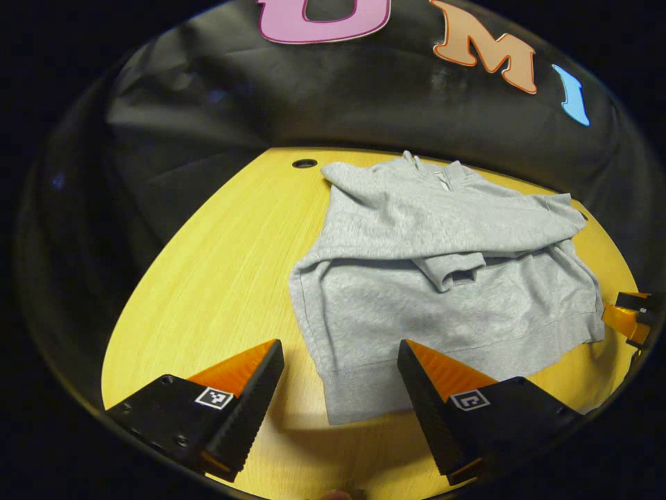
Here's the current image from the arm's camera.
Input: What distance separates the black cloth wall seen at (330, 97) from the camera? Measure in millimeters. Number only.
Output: 383
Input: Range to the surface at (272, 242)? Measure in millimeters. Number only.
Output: 264
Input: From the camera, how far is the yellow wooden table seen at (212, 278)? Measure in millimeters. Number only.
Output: 223
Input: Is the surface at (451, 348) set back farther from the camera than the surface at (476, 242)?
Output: no
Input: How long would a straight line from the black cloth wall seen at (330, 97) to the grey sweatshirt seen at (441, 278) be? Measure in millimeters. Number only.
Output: 472
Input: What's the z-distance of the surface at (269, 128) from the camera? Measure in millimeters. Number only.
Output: 468
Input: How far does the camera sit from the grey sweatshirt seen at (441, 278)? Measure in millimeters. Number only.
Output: 178
